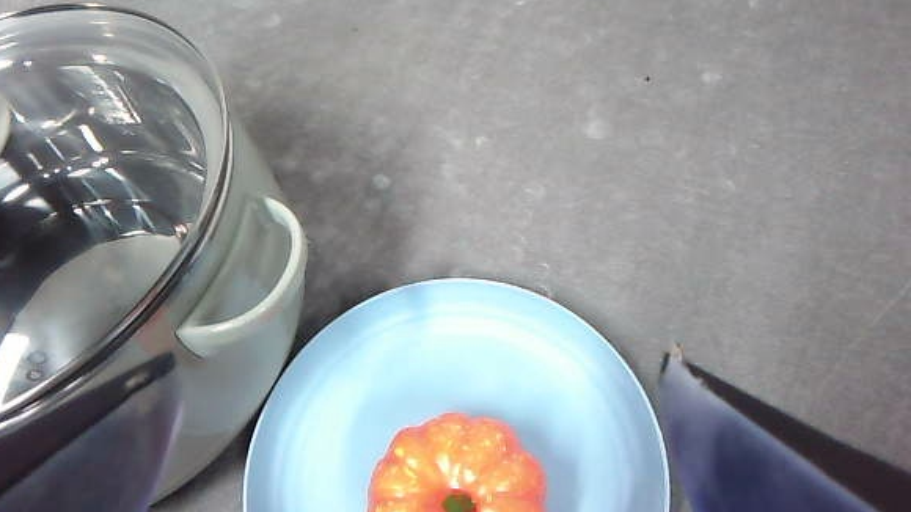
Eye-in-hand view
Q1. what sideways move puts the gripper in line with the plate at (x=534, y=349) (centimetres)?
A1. right: 6.2 centimetres

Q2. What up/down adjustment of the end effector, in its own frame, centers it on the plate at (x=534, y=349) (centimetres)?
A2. down: 12.2 centimetres

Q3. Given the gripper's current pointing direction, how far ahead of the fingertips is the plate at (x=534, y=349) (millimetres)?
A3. 216 millimetres

